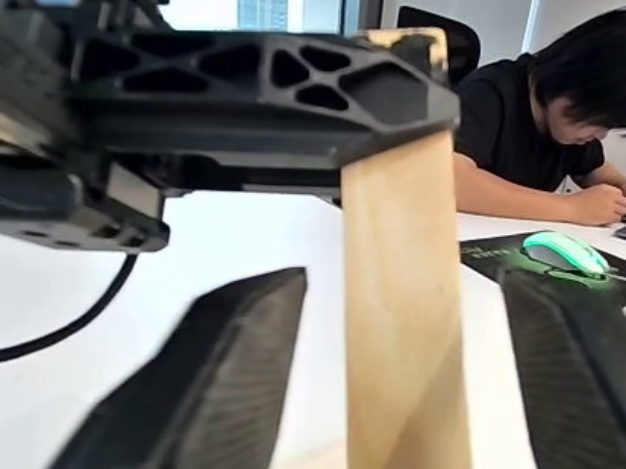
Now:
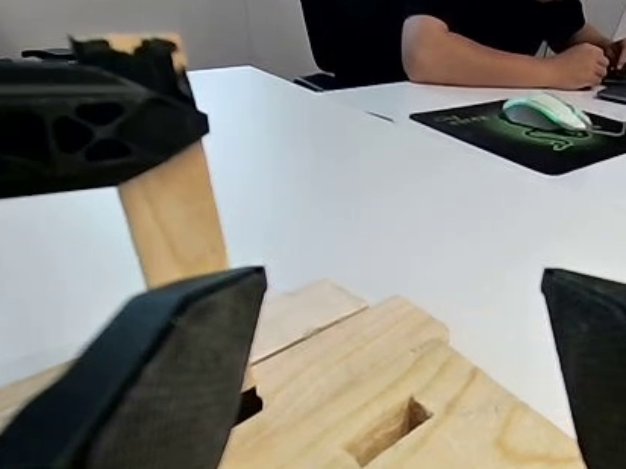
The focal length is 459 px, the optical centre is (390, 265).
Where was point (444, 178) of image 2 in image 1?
[465, 317]
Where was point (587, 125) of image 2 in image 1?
[604, 269]
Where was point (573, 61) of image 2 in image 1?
[593, 200]
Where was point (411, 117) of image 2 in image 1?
hidden
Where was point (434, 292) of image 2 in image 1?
hidden
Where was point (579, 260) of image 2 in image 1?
hidden
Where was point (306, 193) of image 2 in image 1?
[334, 325]
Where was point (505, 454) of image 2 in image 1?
out of view
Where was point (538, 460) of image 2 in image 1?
out of view
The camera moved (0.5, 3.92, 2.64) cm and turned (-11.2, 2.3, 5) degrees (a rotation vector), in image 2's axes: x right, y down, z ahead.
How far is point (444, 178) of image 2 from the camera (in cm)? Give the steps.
Same point in image 1: (465, 317)
Lens distortion: small
Corrected for the turn = (465, 317) rotated by (11.2, -2.3, -5) degrees = (446, 221)
Disparity in y = 221 - 178 = 43 px
Pixels from centre = 221 - 265 = -44 px
Depth = (focal length × move down - pixels from centre × move ahead) / disparity = (459 × 3.92 - (-44) × 2.64) / 43 = (1799.28 - (-116.16)) / 43 = 1915.44 / 43 = 44.5 cm
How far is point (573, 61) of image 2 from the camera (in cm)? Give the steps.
Same point in image 1: (593, 200)
Lens distortion: small
Corrected for the turn = (593, 200) rotated by (11.2, -2.3, -5) degrees = (571, 89)
Disparity in y = 89 - 61 = 28 px
Pixels from centre = 89 - 265 = -176 px
Depth = (focal length × move down - pixels from centre × move ahead) / disparity = (459 × 3.92 - (-176) × 2.64) / 28 = (1799.28 - (-464.64)) / 28 = 2263.92 / 28 = 80.9 cm
